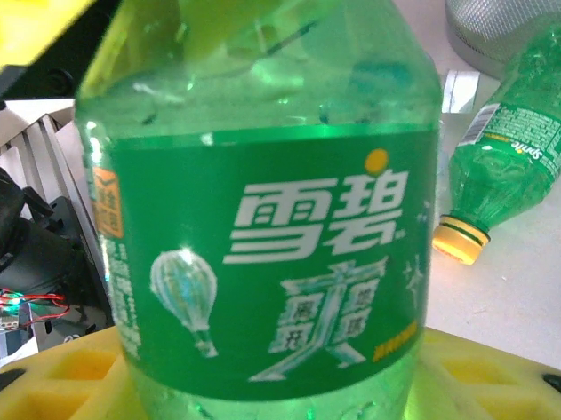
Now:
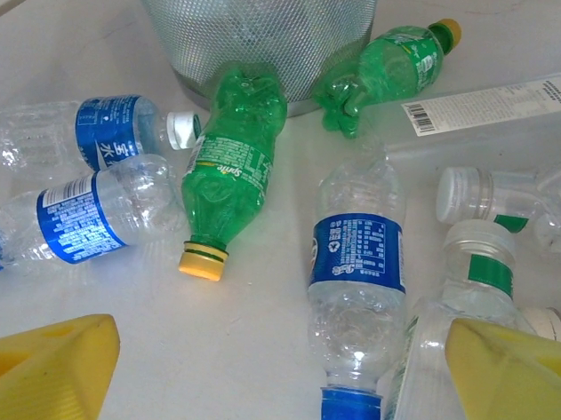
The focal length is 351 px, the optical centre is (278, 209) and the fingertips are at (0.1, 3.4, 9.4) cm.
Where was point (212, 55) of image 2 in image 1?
[521, 4]
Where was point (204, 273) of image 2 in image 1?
[457, 251]
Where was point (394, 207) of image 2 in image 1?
out of view
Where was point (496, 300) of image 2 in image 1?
out of view
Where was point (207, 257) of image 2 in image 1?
[466, 236]
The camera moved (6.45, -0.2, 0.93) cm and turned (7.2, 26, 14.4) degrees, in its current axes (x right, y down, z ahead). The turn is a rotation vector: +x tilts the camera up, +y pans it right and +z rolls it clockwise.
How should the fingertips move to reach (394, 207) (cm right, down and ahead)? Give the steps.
Same point in image 1: out of view, so can't triangulate
Depth by eye ~ 21.2 cm
Right of the camera = (x - centre x) * depth / focal length = (394 - 278) * 21.2 / 351 = 7.0 cm
Down from the camera = (y - centre y) * depth / focal length = (207 - 209) * 21.2 / 351 = -0.1 cm
Offset = (right, down, depth) - fingertips = (7.0, -0.1, 21.2) - (0.1, 3.4, 9.4) = (6.9, -3.5, 11.8) cm
Between the fingers? no
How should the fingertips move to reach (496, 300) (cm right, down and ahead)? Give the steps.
Same point in image 1: out of view, so can't triangulate
Depth by eye ~ 18.7 cm
Right of the camera ~ 11.8 cm
Down from the camera ~ 4.9 cm
Offset = (right, down, depth) - fingertips = (11.8, 4.9, 18.7) - (0.1, 3.4, 9.4) = (11.7, 1.5, 9.3) cm
Between the fingers? no
